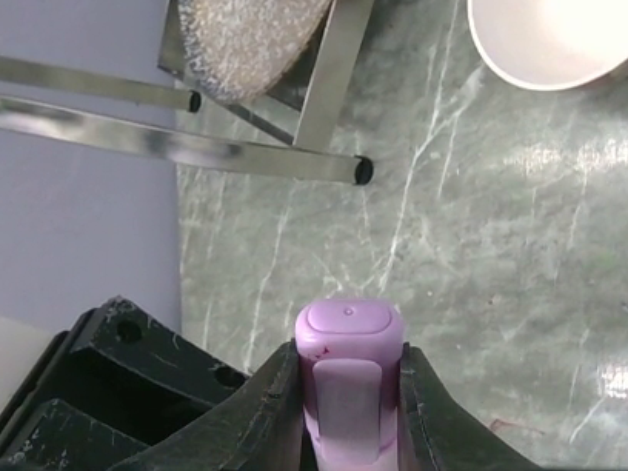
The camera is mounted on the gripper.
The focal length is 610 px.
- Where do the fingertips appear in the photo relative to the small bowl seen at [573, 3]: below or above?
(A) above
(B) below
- B
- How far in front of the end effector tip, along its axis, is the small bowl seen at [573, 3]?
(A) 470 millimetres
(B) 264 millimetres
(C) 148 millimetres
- B
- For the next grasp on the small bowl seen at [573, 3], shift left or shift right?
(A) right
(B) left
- A
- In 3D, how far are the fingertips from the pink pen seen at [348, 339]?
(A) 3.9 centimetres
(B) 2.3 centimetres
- B
